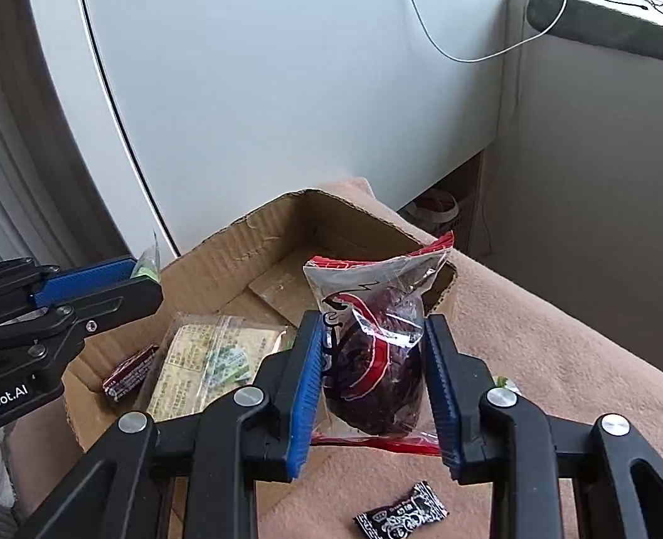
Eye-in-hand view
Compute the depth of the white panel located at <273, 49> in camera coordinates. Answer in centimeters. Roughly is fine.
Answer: 32
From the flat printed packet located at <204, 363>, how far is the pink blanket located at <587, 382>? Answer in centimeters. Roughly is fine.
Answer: 27
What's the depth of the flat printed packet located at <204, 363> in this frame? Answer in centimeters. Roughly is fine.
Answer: 24
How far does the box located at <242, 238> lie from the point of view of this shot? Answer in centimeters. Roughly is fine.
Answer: 32
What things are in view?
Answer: In view are black and blue robot grippers, a clear package with red edges, a cardboard box, snack packets, a small black-and-white wrapper, a pink cloth, a large white panel and a white cable.
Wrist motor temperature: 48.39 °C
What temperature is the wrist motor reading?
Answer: 48.39 °C
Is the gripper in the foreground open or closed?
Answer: It is partly open, with its jaws closed around a package.
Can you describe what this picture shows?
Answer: A robot gripper holds a clear, red-edged package of dark food above a pink surface, next to an open cardboard box with other packaged snacks inside.
